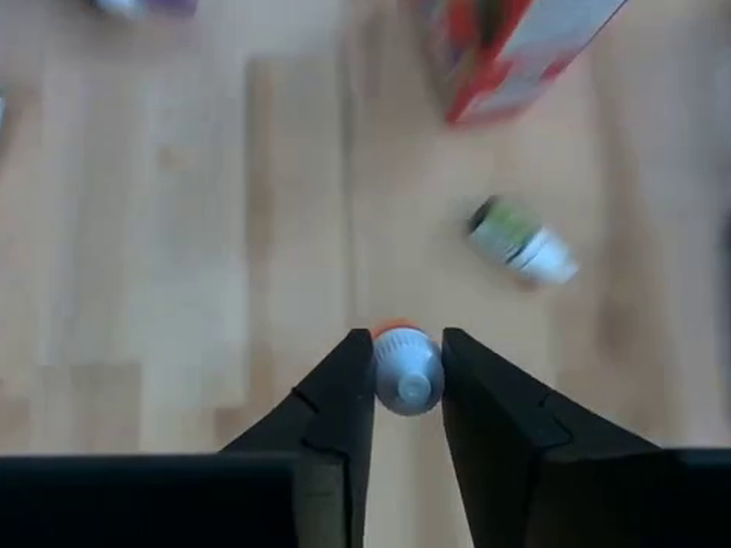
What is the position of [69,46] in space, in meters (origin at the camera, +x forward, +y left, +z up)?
(0.219, 0.132, 0.102)

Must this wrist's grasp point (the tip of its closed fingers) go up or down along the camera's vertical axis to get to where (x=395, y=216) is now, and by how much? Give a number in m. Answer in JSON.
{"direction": "up", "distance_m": 0.043}

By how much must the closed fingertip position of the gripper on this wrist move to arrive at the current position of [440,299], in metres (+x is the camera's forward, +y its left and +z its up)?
(0.109, -0.022, 0.007)

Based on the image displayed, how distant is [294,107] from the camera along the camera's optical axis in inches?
8.82

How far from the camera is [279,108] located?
0.732ft

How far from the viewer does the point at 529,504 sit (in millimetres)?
61

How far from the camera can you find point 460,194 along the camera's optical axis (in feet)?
0.74

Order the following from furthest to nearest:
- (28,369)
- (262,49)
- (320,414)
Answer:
(262,49)
(28,369)
(320,414)

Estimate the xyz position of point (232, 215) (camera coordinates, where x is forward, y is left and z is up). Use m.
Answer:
(0.216, 0.058, 0.026)

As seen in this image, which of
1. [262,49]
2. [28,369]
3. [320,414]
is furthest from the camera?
[262,49]

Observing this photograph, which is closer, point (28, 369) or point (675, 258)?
point (28, 369)

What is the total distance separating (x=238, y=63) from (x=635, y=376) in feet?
0.75

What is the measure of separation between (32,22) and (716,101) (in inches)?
12.74

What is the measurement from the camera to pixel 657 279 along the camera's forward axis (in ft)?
0.74

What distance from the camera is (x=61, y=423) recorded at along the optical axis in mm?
201

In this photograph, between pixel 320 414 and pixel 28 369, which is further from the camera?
pixel 28 369

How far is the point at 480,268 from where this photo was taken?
8.72 inches

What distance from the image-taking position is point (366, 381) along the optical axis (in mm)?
82

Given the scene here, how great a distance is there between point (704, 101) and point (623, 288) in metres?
0.10

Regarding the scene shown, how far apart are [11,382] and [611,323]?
0.26 metres

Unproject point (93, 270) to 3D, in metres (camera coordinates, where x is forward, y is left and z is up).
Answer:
(0.209, 0.115, 0.002)

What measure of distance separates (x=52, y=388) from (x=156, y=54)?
15.2cm

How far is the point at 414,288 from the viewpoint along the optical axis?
218 mm

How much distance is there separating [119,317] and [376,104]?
146 millimetres

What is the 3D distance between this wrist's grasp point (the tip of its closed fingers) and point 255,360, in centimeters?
11.7

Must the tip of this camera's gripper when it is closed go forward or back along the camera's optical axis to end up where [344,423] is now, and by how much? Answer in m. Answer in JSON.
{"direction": "back", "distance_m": 0.044}

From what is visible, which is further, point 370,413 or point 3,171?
point 3,171
